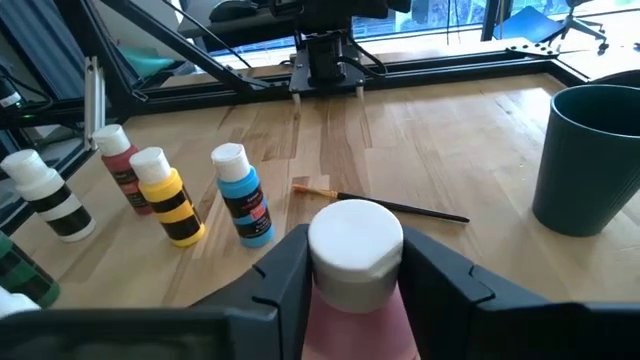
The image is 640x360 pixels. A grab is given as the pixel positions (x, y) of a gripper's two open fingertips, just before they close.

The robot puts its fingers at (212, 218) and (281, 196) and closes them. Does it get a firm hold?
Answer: No

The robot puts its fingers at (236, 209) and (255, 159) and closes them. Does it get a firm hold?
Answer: Yes

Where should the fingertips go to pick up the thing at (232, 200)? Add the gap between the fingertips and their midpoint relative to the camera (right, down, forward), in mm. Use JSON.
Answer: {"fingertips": [[207, 194], [269, 173]], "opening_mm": 54, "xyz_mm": [-73, 3, 271]}

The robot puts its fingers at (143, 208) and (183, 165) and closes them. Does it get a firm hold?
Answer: Yes

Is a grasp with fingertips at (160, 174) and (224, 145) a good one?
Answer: No

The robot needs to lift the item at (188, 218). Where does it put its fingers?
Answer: [[129, 199], [190, 171]]

